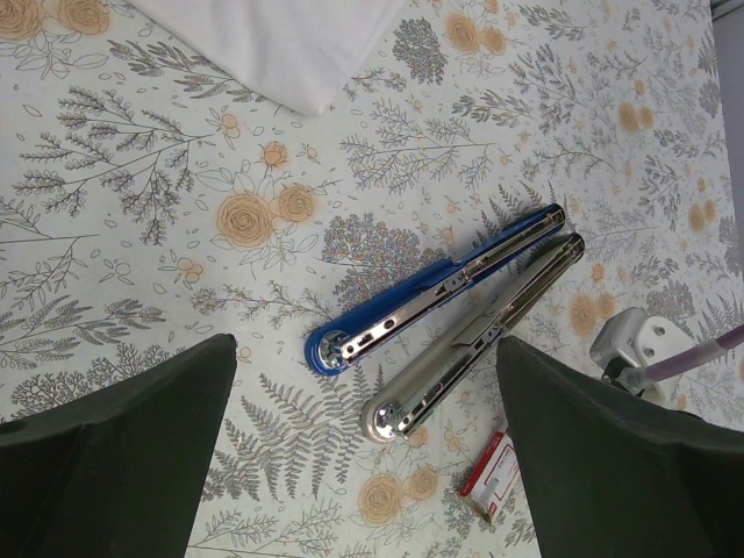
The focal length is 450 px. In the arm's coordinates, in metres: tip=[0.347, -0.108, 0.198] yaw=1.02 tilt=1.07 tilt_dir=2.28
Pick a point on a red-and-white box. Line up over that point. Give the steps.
Red-and-white box: pixel (489, 487)
Going straight down, the gripper lands at: (235, 339)
Offset right in the image ≈ 0.222 m
Offset up in the image ≈ -0.130 m
Image right, in the arm's axes = (cos(yaw), sin(yaw)) = (cos(1.02), sin(1.02)) = (0.523, 0.852)
Image up, in the arm's axes = (-sin(yaw), cos(yaw)) = (-0.852, 0.523)
Move = offset right * image right + offset up * image up = 0.222 * (0.523, 0.852) + (-0.130) * (-0.852, 0.523) = (0.227, 0.121) m
Goal = tip + move = (0.347, -0.108) + (0.227, 0.121) = (0.574, 0.013) m
Length of the move = sqrt(0.227^2 + 0.121^2) = 0.257 m
Lined up to begin with (within 0.02 m)? 0.257 >= 0.02, so no
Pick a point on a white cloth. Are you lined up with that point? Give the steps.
White cloth: pixel (293, 51)
Going straight down, the gripper lands at: (235, 339)
Offset right in the image ≈ 0.025 m
Offset up in the image ≈ 0.204 m
Image right, in the arm's axes = (cos(yaw), sin(yaw)) = (cos(1.02), sin(1.02)) = (0.523, 0.852)
Image up, in the arm's axes = (-sin(yaw), cos(yaw)) = (-0.852, 0.523)
Move = offset right * image right + offset up * image up = 0.025 * (0.523, 0.852) + 0.204 * (-0.852, 0.523) = (-0.161, 0.128) m
Goal = tip + move = (0.347, -0.108) + (-0.161, 0.128) = (0.186, 0.020) m
Length of the move = sqrt((-0.161)^2 + 0.128^2) = 0.206 m
Lined up (within 0.02 m)? 0.206 >= 0.02, so no
